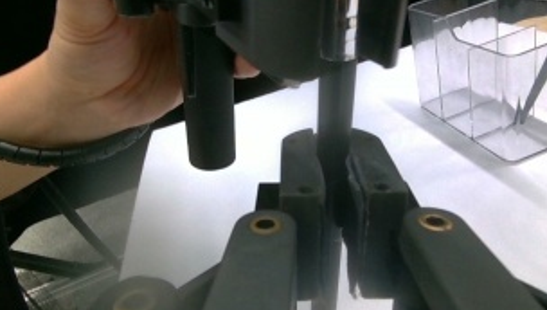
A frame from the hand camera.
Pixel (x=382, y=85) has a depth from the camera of 44.6 centimetres.
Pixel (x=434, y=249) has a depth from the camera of 6.2 centimetres.
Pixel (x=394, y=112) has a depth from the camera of 38.6 centimetres.
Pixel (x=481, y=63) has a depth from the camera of 25.8 centimetres.
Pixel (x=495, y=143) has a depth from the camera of 28.0 centimetres.
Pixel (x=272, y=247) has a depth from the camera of 6.5 centimetres.
